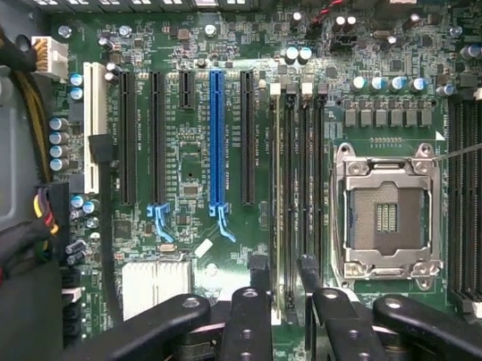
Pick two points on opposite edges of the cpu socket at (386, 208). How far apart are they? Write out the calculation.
Real size ≈ 8.3 cm
Edge pixels: (386, 157), (386, 278)
Size in the image = 278 - 157 = 121 px
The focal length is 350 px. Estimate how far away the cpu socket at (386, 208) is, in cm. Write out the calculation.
Depth = focal length * real size / size in the image = 350 * 8.3 / 121 = 24.0 cm
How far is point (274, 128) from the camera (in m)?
0.242
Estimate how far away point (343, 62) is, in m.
0.244
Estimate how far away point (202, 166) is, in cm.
24.4
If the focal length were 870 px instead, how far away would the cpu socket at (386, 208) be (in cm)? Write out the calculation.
Depth = focal length * real size / size in the image = 870 * 8.3 / 121 = 59.7 cm
